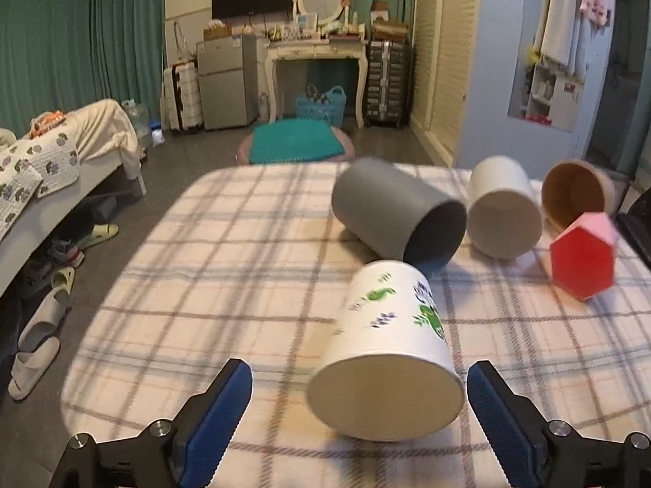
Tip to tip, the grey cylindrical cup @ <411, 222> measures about 12 cm.
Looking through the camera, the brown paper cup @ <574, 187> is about 32 cm away.
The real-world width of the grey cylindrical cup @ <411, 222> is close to 7 cm.
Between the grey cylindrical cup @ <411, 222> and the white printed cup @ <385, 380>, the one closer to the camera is the white printed cup.
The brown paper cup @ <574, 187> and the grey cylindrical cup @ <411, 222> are 27 cm apart.
